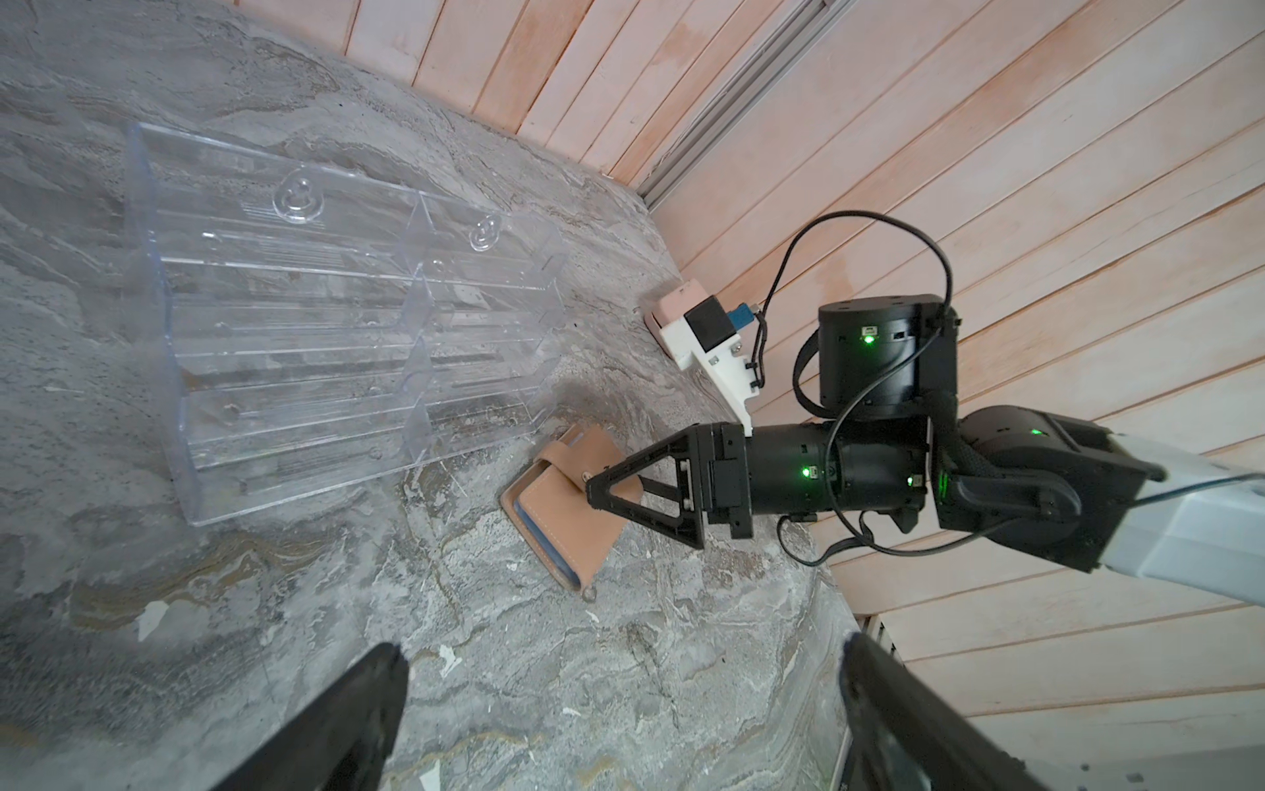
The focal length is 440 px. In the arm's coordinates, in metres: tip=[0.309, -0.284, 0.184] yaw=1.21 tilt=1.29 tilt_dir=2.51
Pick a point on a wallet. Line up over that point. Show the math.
Wallet: at (568, 534)
Spot straight below the gripper: (359, 736)
Offset right in the image ≈ 0.089 m
Offset up in the image ≈ 0.109 m
Image right, in the arm's axes = (cos(yaw), sin(yaw)) = (cos(1.21), sin(1.21)) = (0.353, 0.936)
Image up, in the arm's axes = (-sin(yaw), cos(yaw)) = (-0.936, 0.353)
Move = offset right × image right + offset up × image up = 0.089 × (0.353, 0.936) + 0.109 × (-0.936, 0.353) = (-0.071, 0.122) m
Goal = tip + move = (0.309, -0.284) + (-0.071, 0.122) = (0.238, -0.162) m
Distance to move = √((-0.071)² + 0.122²) = 0.141 m
Lined up before the move (within 0.02 m)? 0.141 ≥ 0.02, so no
